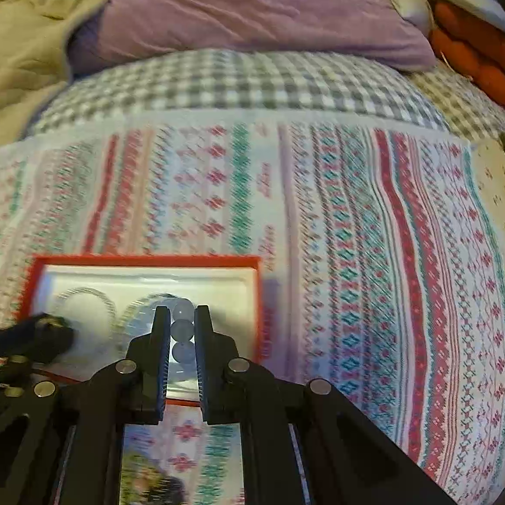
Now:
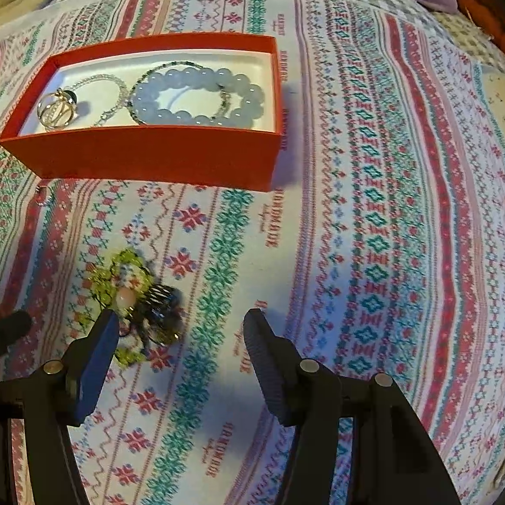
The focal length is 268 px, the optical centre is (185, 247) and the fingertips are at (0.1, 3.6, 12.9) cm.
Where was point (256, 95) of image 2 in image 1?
[240, 323]
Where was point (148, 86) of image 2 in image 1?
[137, 322]
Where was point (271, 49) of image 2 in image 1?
[255, 265]
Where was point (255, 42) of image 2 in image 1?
[238, 260]
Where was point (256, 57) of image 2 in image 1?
[239, 277]
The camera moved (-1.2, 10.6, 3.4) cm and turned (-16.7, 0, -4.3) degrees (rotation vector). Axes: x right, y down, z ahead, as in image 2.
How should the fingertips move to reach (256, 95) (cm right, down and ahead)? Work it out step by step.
Match in image 1: (240, 323)
Lens distortion: too large to triangulate
Depth ≈ 14.4 cm
Right of the camera ≈ 4.5 cm
Down from the camera ≈ -9.6 cm
From the fingertips = (right, down, depth) - fingertips = (4.5, -9.6, 14.4) - (0.1, 3.6, 12.9) = (4.4, -13.2, 1.5) cm
Between the fingers? no
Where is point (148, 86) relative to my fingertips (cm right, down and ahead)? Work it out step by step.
Match in image 1: (137, 322)
Lens distortion: too large to triangulate
Depth ≈ 15.7 cm
Right of the camera ≈ -2.5 cm
Down from the camera ≈ -11.0 cm
From the fingertips = (right, down, depth) - fingertips = (-2.5, -11.0, 15.7) - (0.1, 3.6, 12.9) = (-2.6, -14.6, 2.8) cm
Between the fingers? no
